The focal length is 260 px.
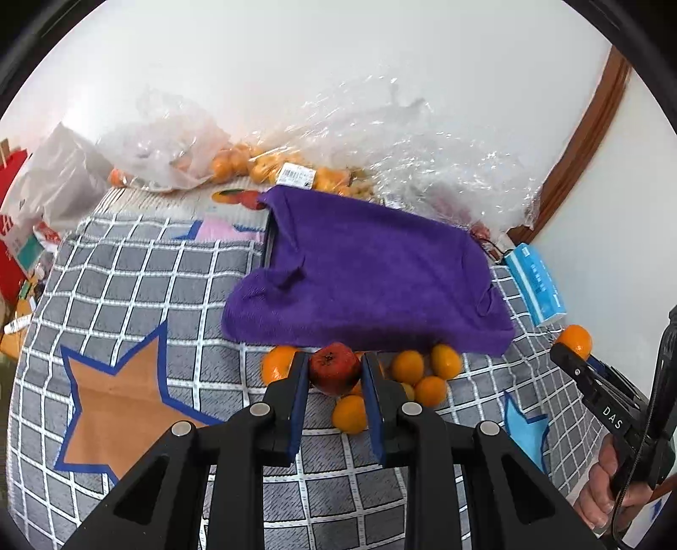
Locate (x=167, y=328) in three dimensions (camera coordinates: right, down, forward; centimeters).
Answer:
(-15.2, 3.1, 20.1)

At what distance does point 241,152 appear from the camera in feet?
1.183

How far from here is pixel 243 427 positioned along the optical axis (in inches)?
2.55

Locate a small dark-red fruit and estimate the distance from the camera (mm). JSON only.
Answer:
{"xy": [334, 368], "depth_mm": 108}

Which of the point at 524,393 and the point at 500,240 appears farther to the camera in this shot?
the point at 500,240

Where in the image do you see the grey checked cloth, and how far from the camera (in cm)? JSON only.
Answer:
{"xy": [127, 288], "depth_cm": 20.8}

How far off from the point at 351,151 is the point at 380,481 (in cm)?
42.9

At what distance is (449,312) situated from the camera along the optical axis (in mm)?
315

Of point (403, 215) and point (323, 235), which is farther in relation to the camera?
point (403, 215)

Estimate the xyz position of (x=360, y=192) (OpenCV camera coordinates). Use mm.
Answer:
(40, -158, 385)

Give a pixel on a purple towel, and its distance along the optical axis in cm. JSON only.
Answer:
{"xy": [364, 275], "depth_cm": 30.9}

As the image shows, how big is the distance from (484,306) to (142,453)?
42.6cm

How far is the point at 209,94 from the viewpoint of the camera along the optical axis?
29.9 cm

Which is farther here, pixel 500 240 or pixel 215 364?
pixel 500 240

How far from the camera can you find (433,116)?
1.237ft

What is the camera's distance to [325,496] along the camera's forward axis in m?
0.156

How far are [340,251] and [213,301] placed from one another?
165 millimetres

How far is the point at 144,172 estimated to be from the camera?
203mm

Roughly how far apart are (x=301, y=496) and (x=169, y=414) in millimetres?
121

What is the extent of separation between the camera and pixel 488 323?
321 millimetres
